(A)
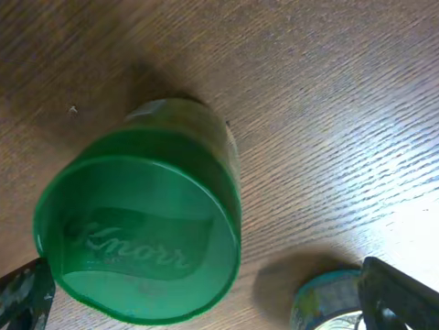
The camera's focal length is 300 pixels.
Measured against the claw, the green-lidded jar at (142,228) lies left.
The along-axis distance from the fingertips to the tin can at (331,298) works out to 2.3 in.
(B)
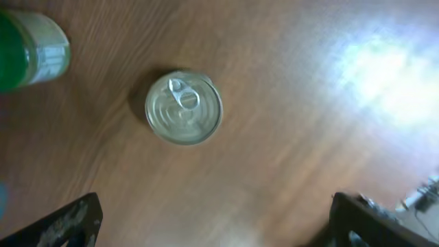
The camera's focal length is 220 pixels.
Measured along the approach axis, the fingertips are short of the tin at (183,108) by 5.3 in.
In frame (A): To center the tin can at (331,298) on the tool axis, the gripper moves 2.9 in to the right and 3.1 in down.
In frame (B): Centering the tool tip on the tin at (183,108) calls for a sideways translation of 1.4 in to the left.
